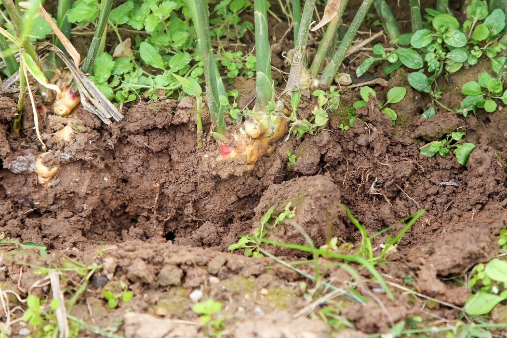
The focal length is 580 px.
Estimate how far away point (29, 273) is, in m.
0.663
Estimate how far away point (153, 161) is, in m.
0.849
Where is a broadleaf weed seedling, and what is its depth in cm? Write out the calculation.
Pixel: (262, 231)
Edge pixels: (229, 250), (291, 204)
Apparent size = √((291 - 229)² + (250 - 204)²) = 77 px
Physical size ≈ 9.7 cm
Distance = focal length · physical size / apparent size = 580 · 9.7 / 77 = 73.1 cm
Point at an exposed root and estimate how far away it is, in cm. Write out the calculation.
Pixel: (254, 144)
Edge pixels: (220, 157), (286, 128)
Apparent size = √((286 - 220)² + (157 - 128)²) = 72 px
Physical size ≈ 10.0 cm
Distance = focal length · physical size / apparent size = 580 · 10.0 / 72 = 80.6 cm
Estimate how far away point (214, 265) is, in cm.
66.8
